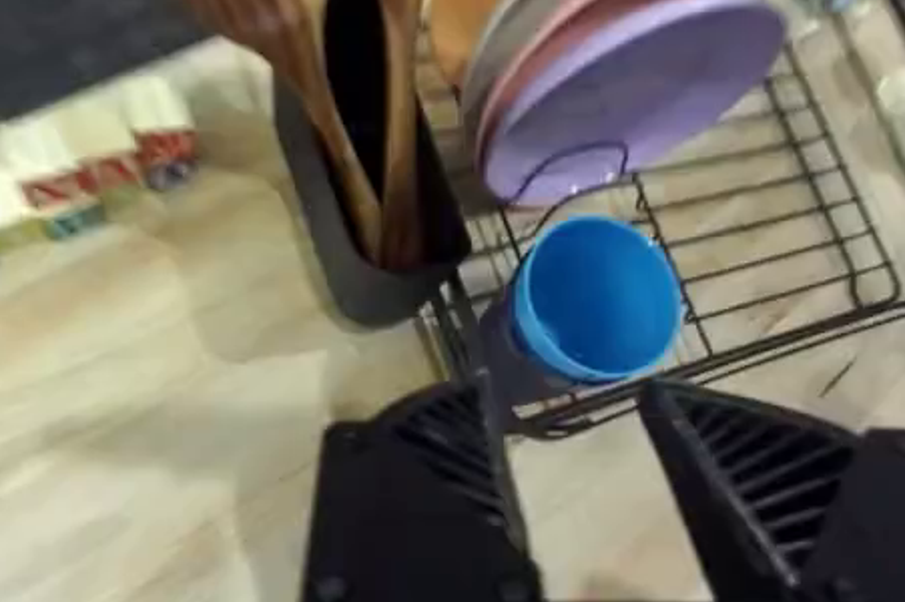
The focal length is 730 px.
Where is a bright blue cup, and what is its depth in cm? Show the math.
Pixel: (596, 287)
Edge pixels: (512, 299), (679, 299)
Span in pixels = 679 − 512 = 167 px
True span ≈ 8.1 cm
Depth = focal length × true span / span in pixels = 730 × 8.1 / 167 = 35.4 cm
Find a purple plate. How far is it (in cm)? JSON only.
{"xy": [641, 89], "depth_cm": 43.3}
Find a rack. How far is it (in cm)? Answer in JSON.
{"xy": [805, 267], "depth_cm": 54.2}
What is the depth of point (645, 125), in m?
0.468
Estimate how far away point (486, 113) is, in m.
0.390
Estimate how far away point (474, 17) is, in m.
0.415
